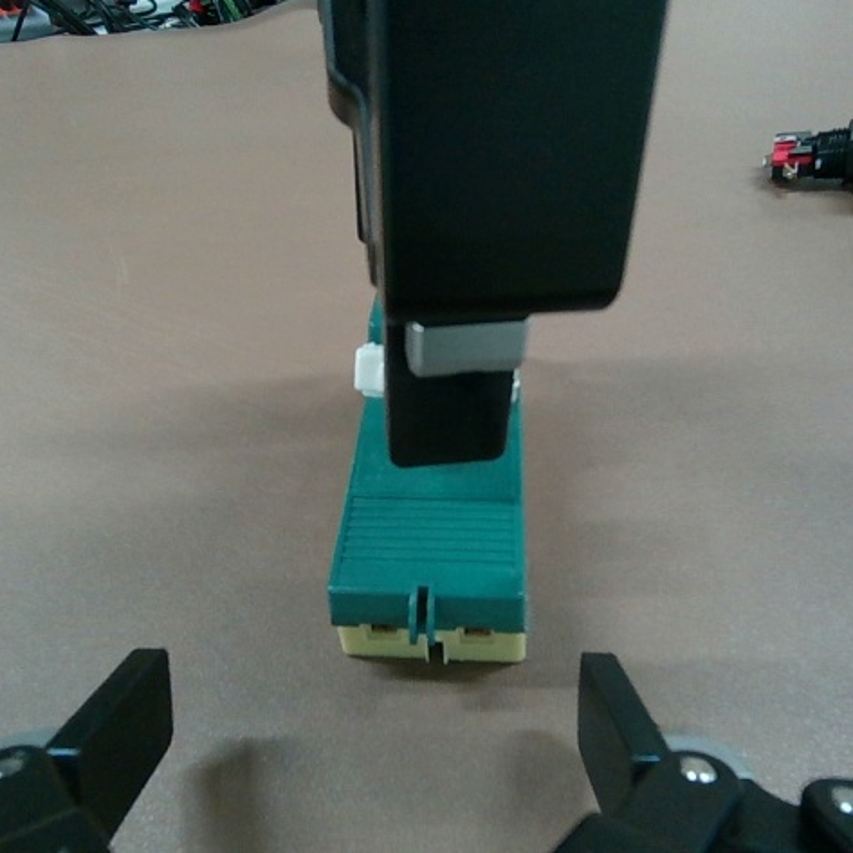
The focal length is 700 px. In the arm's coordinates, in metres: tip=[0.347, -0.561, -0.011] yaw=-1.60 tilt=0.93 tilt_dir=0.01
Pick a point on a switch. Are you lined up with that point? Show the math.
Switch: pixel (431, 529)
Where the gripper would land if it went straight down: (374, 692)
Offset right in the picture ≈ 0.016 m
Offset up in the picture ≈ 0.023 m
Picture right, in the arm's axes = (cos(yaw), sin(yaw)) = (cos(-1.60), sin(-1.60)) = (-0.029, -1.000)
Picture up, in the arm's axes = (-sin(yaw), cos(yaw)) = (1.000, -0.029)
Move = offset right · picture right + offset up · picture up = 0.016 · (-0.029, -1.000) + 0.023 · (1.000, -0.029) = (0.023, -0.017) m
New position = tip + move = (0.347, -0.561) + (0.023, -0.017) = (0.370, -0.578) m
Distance to move = √(0.023² + (-0.017)²) = 0.029 m
Lined up (within 0.02 m)? 0.029 ≥ 0.02, so no
